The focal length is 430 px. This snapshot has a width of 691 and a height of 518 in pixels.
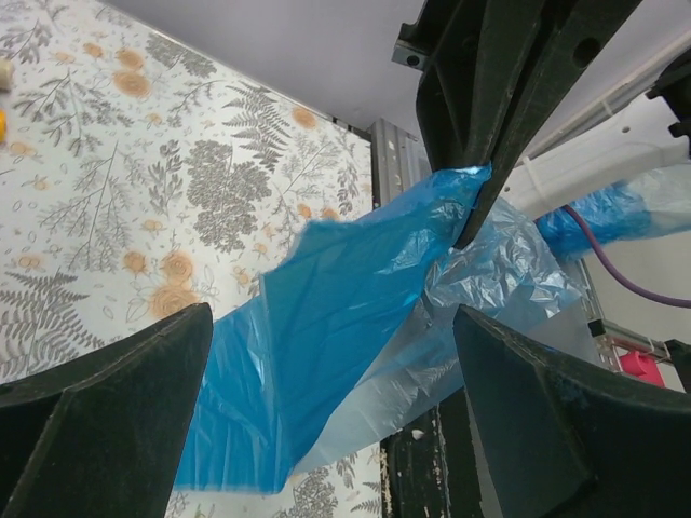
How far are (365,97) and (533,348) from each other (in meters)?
0.67

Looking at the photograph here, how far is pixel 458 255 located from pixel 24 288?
13.36 inches

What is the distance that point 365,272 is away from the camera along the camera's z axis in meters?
0.16

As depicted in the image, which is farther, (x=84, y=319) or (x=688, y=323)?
(x=688, y=323)

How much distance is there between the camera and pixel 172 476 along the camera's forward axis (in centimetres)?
11.5

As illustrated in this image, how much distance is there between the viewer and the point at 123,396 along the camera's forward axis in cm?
8.8

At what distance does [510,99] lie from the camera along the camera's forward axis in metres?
0.15

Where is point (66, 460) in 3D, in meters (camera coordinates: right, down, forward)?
(-0.045, 0.033, 0.070)

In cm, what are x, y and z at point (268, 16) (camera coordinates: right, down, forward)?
(-9.5, -34.0, 57.9)

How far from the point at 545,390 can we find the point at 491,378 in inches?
1.15

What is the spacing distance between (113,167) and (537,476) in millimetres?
456

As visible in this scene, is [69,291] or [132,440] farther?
[69,291]

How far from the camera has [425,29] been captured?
0.622 feet

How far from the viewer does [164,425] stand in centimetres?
11.0

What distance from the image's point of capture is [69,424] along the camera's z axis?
0.07 meters

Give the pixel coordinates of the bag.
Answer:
(325, 324)

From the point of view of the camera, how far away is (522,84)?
6.06 inches

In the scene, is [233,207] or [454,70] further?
[233,207]
